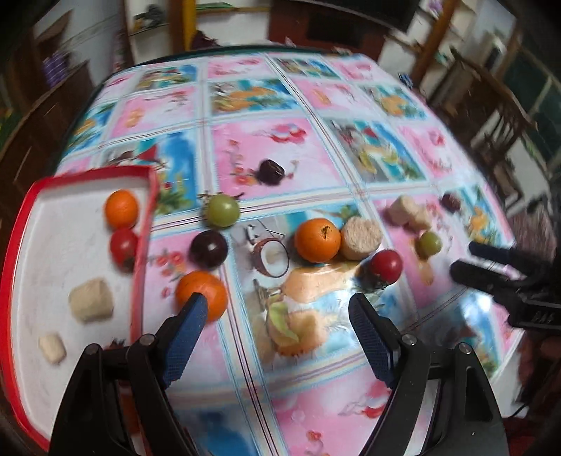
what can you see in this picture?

a patterned table with small orange, red, green, dark and beige fruit-like pieces, a red-rimmed white tray, and black gripper fingers.

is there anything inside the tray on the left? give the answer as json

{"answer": "yes"}

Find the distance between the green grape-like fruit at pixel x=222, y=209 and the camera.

159 millimetres

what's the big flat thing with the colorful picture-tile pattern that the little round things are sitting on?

a patterned table

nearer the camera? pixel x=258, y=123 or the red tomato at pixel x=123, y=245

The red tomato at pixel x=123, y=245

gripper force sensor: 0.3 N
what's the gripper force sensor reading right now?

the gripper force sensor reads 0.3 N.

